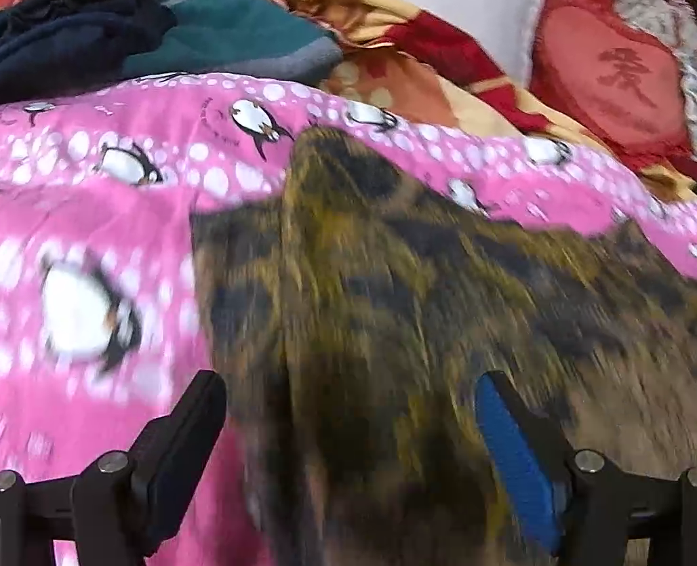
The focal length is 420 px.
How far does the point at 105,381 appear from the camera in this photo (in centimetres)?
14.8

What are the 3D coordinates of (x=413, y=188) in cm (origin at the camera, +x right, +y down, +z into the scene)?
(3.3, -4.8, 20.6)

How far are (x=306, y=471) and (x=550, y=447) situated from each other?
0.082 metres

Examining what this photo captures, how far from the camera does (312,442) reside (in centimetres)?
13.0

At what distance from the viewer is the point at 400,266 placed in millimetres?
171

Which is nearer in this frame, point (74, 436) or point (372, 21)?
point (74, 436)

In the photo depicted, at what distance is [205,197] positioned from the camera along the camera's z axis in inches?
7.97

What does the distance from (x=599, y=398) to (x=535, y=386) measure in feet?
0.135

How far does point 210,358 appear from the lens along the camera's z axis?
14.5 centimetres

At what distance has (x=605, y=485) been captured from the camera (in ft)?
0.203

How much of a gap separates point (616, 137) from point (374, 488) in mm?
693

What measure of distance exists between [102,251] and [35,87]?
23.0cm

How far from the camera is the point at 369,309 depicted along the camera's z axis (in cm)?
15.8

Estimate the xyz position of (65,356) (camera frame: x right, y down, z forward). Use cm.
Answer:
(-12.0, 3.2, 14.5)

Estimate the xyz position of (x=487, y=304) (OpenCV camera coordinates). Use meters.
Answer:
(0.060, 0.009, 0.173)

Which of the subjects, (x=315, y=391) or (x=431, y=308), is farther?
(x=431, y=308)

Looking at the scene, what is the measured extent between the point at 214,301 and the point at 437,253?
9.7 centimetres

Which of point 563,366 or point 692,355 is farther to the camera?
point 692,355

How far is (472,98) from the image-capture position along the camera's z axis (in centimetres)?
43.4

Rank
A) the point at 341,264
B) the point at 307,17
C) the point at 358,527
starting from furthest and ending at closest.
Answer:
the point at 307,17 > the point at 341,264 > the point at 358,527

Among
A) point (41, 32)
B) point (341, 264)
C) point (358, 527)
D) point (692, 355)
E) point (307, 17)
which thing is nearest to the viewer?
point (358, 527)

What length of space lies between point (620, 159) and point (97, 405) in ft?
2.456

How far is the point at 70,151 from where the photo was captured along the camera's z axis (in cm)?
22.5
